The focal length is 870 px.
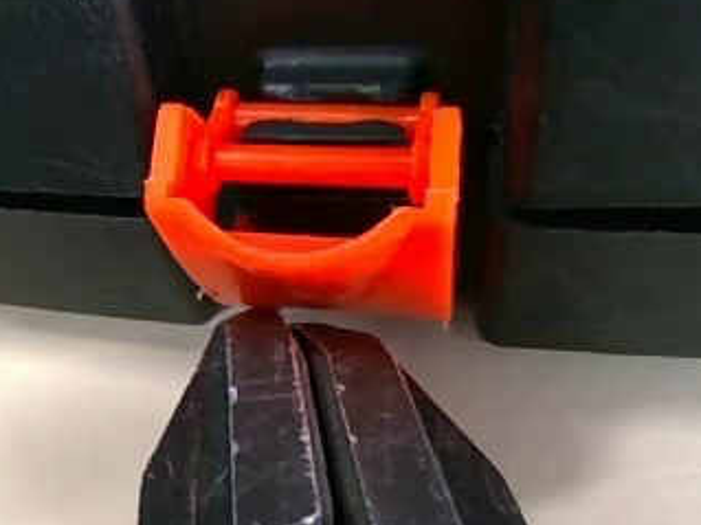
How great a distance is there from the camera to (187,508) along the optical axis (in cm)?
6.2

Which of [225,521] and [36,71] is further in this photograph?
[36,71]

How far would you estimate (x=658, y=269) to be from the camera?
0.099 metres

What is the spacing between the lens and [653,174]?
3.36 inches

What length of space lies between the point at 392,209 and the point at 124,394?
0.055m

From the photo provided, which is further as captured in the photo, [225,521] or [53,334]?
[53,334]

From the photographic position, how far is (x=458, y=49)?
0.087 metres

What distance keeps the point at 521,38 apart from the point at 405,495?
3.9 cm

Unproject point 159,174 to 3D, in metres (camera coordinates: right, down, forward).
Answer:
(-0.018, -0.009, 0.083)

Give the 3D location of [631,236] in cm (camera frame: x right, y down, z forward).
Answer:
(2.8, -0.3, 9.3)

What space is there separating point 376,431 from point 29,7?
0.051 meters

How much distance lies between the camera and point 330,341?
0.089 m

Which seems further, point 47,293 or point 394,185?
point 47,293

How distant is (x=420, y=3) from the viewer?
0.084 meters

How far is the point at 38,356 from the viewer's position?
0.125m

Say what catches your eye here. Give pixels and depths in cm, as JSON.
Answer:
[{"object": "orange latch", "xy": [306, 214], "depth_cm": 8.8}]

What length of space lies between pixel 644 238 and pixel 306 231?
0.035 meters

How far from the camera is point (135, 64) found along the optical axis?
0.083 meters
